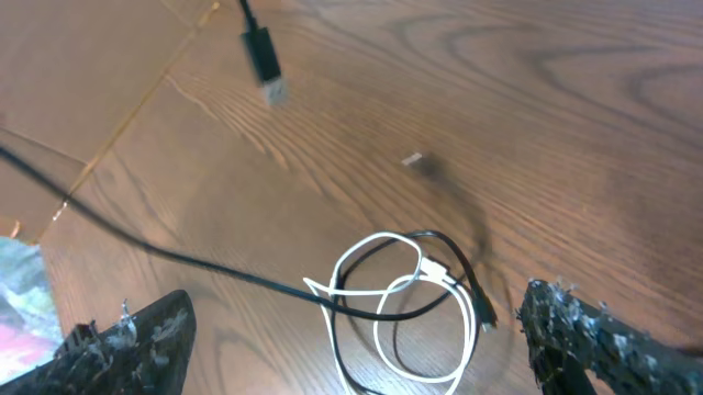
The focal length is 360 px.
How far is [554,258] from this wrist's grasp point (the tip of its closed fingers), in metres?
0.265

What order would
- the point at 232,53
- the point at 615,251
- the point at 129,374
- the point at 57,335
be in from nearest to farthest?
1. the point at 129,374
2. the point at 615,251
3. the point at 232,53
4. the point at 57,335

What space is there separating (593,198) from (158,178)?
25.52 inches

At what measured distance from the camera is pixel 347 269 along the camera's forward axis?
0.385m

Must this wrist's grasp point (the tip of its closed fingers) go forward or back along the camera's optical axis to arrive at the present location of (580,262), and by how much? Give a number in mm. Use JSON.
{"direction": "forward", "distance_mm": 191}

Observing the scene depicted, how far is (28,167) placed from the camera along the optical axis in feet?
2.366

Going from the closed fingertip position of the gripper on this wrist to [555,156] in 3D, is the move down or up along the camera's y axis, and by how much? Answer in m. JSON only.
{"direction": "up", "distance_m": 0.071}

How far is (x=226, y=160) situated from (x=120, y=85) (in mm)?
401

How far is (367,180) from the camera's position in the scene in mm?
419

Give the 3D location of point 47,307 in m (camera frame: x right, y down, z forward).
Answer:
(-0.742, 0.277, 0.872)

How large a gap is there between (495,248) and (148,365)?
305 mm

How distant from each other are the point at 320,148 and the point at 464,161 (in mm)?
191

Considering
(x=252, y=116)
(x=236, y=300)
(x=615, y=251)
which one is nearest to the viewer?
(x=615, y=251)

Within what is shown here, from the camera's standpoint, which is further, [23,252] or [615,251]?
[23,252]

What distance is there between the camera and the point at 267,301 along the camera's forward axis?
420 mm

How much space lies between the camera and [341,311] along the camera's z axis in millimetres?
368

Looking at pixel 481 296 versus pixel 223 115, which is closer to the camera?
pixel 481 296

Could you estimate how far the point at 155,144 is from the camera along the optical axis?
69.6 cm

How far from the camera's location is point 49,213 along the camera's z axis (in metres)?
0.782

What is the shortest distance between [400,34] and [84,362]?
20.04 inches

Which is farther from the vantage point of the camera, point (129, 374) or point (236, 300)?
point (236, 300)

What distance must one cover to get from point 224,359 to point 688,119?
0.511 meters

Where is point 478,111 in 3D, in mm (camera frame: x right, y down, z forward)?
(140, -91, 384)

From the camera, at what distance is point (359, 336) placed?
1.146 ft

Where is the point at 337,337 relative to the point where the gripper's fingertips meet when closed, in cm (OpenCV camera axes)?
(-1.0, 10.9, 26.5)

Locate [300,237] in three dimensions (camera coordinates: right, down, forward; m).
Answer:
(-0.058, 0.051, 0.433)

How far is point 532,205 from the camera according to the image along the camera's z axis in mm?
321
